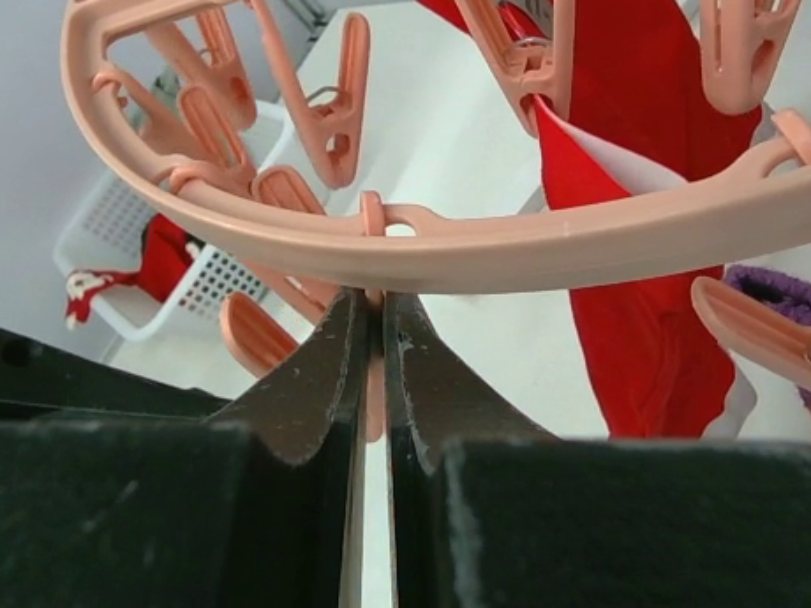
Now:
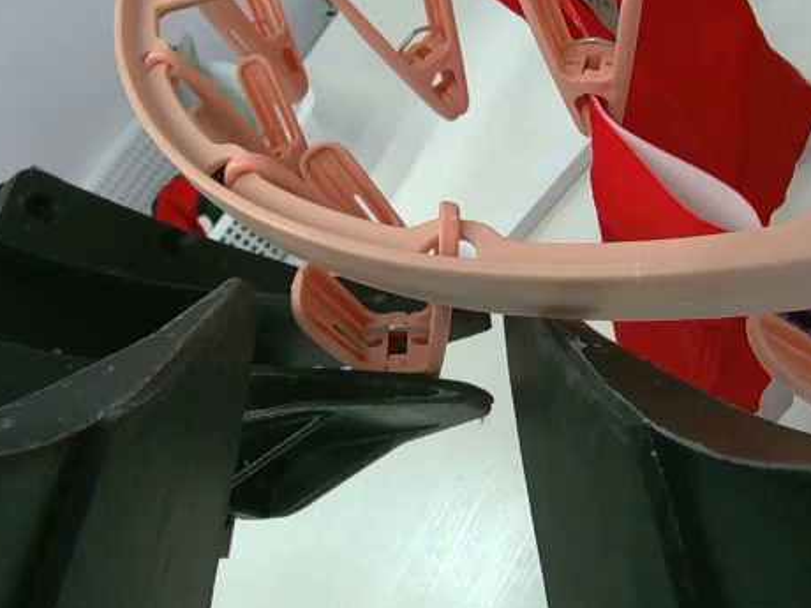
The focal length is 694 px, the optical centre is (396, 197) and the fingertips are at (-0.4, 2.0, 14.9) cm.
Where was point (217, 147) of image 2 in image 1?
[163, 158]
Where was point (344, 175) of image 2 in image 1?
[293, 197]
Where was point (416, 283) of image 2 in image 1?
[357, 269]
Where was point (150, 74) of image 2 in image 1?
[97, 96]
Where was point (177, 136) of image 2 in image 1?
[123, 151]
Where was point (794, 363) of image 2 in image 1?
[743, 329]
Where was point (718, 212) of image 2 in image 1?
[654, 186]
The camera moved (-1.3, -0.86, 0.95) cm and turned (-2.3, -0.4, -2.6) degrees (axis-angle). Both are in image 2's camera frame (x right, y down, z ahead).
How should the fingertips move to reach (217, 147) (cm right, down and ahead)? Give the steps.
Match in image 1: (163, 158)
Lens distortion: small
With the camera's turn undone = (163, 158) rotated by (2.3, 0.4, 2.6) degrees = (170, 120)
Shift in x = 170 - 217 = -47 px
Pixels from centre = 170 - 396 = -226 px
Depth = (focal length · move right - pixels from centre · move ahead) / shift = (694 · (-1.3) - (-226) · 0.95) / (-47) = (-902.2 - (-214.7)) / (-47) = -687.5 / (-47) = 14.6 cm
Right of the camera = (x - centre x) · depth / focal length = (217 - 396) · 14.6 / 694 = -3.8 cm
Down from the camera = (y - centre y) · depth / focal length = (147 - 197) · 14.6 / 694 = -1.1 cm
From the fingertips = (right, down, depth) - fingertips = (-3.8, -1.1, 14.6) - (-0.4, 2.0, 14.9) = (-3.4, -3.1, -0.3) cm
If I closed now, would that point be between the fingertips? no
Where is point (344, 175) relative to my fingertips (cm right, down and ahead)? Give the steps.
Match in image 1: (293, 197)
Lens distortion: small
With the camera's turn undone = (293, 197) rotated by (2.3, 0.4, 2.6) degrees = (299, 165)
Shift in x = 299 - 344 = -45 px
Pixels from centre = 299 - 396 = -97 px
Depth = (focal length · move right - pixels from centre · move ahead) / shift = (694 · (-1.3) - (-97) · 0.95) / (-45) = (-902.2 - (-92.15)) / (-45) = -810.05 / (-45) = 18.0 cm
Right of the camera = (x - centre x) · depth / focal length = (344 - 396) · 18.0 / 694 = -1.3 cm
Down from the camera = (y - centre y) · depth / focal length = (175 - 197) · 18.0 / 694 = -0.6 cm
From the fingertips = (right, down, depth) - fingertips = (-1.3, -0.6, 18.0) - (-0.4, 2.0, 14.9) = (-0.9, -2.6, 3.1) cm
If I closed now, would that point be between the fingertips? no
